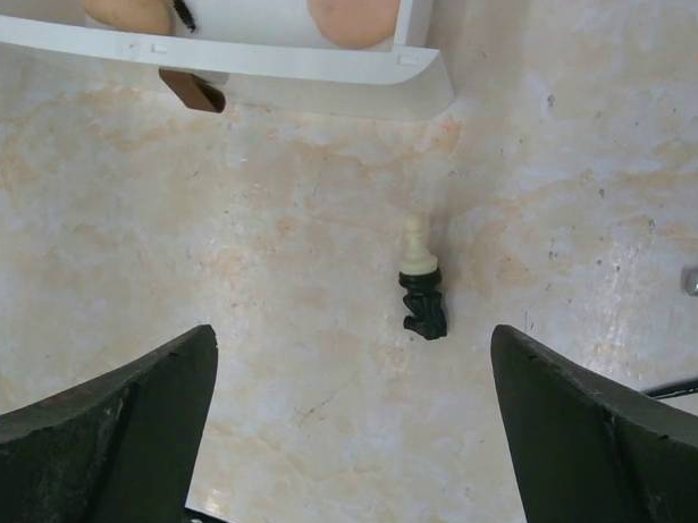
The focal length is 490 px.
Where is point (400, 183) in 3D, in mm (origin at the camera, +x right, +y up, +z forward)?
(30, 46, 287)

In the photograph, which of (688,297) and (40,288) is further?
(40,288)

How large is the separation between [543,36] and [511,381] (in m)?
0.211

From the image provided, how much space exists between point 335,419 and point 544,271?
15.5 cm

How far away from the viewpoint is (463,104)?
27.4cm

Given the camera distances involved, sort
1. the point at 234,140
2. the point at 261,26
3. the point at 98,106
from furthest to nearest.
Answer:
the point at 98,106, the point at 234,140, the point at 261,26

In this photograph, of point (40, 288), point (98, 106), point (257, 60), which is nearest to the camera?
point (257, 60)

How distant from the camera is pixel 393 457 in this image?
0.984 ft

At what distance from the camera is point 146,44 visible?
0.242 metres

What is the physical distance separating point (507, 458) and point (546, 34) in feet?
0.781

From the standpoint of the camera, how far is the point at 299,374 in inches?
12.38

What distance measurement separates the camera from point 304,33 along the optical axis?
287 mm

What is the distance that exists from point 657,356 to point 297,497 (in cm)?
23.4

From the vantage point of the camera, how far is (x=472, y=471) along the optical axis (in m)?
0.286

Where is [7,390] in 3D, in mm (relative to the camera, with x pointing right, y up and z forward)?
(-266, -101, 387)

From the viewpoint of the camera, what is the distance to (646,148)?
0.814ft

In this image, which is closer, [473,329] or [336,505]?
[473,329]

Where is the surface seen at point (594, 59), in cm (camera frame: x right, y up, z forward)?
(12.9, 10.6, 25.3)

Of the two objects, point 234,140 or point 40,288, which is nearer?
point 234,140

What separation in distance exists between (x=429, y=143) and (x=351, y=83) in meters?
0.078

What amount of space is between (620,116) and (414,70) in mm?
123

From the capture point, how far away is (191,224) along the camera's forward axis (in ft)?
1.081

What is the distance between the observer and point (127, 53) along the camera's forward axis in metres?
0.246
